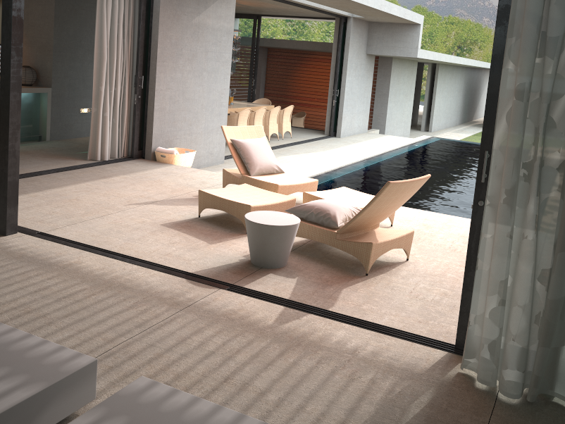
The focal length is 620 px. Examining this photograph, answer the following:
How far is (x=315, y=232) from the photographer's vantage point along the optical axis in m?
5.59

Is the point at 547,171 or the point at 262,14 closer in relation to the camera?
the point at 547,171

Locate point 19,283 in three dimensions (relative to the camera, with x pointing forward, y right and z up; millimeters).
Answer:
(4445, -1850, -498)

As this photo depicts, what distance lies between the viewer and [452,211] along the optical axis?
9.32 metres

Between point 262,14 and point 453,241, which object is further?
point 262,14

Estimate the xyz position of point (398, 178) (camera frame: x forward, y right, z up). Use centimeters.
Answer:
(1162, 216, 63)

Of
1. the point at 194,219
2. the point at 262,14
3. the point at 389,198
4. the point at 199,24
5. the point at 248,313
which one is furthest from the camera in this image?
the point at 262,14

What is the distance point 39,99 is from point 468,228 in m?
7.26

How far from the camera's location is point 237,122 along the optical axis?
43.7 ft

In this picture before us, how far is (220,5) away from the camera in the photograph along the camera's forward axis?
10.5 metres

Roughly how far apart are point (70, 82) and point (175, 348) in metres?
8.12

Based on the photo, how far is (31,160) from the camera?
28.5 ft

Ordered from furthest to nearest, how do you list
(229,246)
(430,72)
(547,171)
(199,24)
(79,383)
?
(430,72) > (199,24) > (229,246) > (547,171) > (79,383)

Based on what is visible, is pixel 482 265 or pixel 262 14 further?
pixel 262 14

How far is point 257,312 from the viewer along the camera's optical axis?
4.33 m

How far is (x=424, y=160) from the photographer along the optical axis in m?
14.2

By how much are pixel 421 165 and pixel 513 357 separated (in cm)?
1020

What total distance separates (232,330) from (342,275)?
1.48 meters

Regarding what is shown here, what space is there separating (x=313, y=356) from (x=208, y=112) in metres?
7.61

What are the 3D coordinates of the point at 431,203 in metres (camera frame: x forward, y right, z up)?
(9.72, 2.31, 0.13)

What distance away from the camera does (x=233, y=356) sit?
3.70 meters

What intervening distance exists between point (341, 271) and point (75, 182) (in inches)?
155

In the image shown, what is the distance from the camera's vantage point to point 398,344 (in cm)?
405
